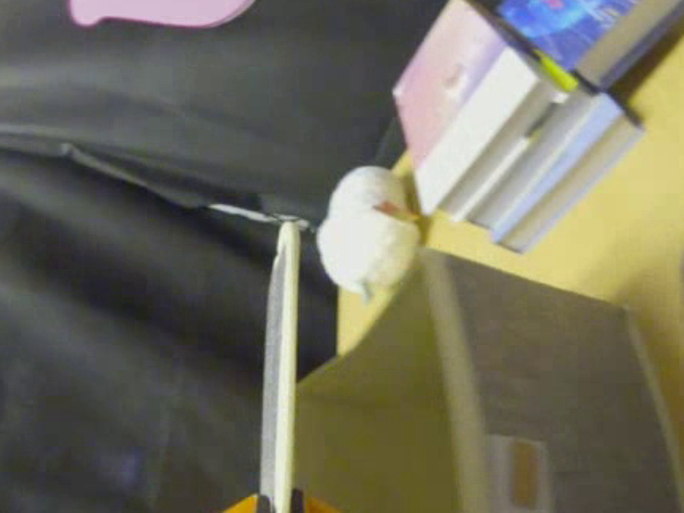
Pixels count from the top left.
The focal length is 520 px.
How far off is the grey storage box at 528,458 from the point at 167,290? Use cm. Number only.
=> 77.1
How far off is the point at 535,91 from the point at 667,409? Use cm. Number only.
=> 25.6
How far off is the point at 16,176 from the point at 623,510? Use cm. Number only.
=> 105.5
How far off is the point at 642,102 from the point at 471,122? Use cm. Number only.
=> 14.5
